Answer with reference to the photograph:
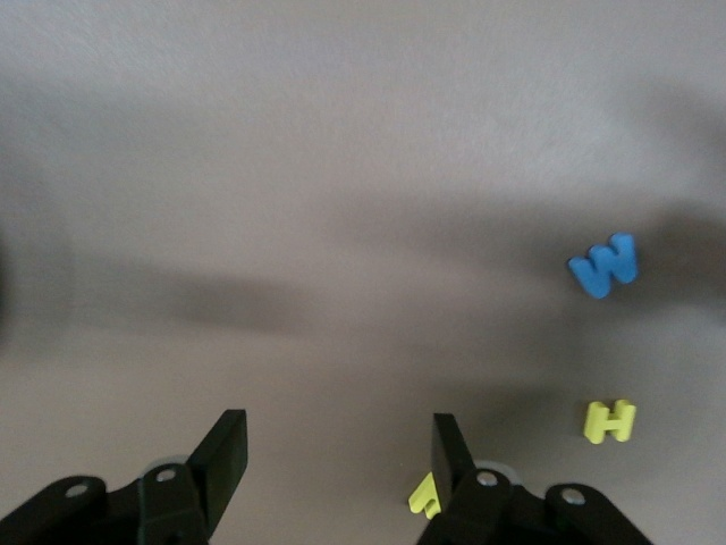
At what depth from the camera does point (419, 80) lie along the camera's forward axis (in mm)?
231

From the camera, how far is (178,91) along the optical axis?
0.22 meters

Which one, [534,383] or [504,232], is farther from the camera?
[534,383]

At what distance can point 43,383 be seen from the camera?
10.31 inches

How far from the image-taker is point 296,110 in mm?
229

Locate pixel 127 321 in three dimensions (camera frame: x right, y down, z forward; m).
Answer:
(-0.140, 0.026, 0.255)

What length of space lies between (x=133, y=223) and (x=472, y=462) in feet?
0.69

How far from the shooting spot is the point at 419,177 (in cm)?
24.8

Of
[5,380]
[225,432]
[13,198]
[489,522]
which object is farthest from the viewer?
[5,380]

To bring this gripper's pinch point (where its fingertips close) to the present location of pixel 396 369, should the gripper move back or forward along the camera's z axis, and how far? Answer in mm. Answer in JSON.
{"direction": "forward", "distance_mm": 122}

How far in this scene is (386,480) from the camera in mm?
314

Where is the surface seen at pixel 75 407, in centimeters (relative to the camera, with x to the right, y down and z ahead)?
(-18.0, 8.0, 26.9)

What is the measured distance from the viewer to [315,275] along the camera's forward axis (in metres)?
0.26

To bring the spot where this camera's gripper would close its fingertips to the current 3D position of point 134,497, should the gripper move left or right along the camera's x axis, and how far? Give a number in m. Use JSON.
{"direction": "left", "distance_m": 0.048}

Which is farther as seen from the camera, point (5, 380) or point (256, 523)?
point (256, 523)

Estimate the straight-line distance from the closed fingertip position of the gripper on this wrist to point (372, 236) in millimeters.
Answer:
126

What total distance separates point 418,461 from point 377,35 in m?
0.27

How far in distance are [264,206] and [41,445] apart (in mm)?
211

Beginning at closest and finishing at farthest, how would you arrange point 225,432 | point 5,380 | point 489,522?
1. point 489,522
2. point 225,432
3. point 5,380

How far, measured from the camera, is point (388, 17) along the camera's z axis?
0.22 meters

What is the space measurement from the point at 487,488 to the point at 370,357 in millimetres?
176

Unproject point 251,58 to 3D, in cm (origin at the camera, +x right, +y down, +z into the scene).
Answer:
(-5.8, -11.0, 21.9)

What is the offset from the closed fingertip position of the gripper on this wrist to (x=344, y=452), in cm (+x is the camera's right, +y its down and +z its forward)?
(-0.5, 5.9, 13.8)

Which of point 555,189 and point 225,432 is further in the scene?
point 555,189

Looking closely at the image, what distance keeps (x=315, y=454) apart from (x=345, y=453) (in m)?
0.02

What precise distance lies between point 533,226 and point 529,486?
7.97 inches

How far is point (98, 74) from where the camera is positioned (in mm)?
214
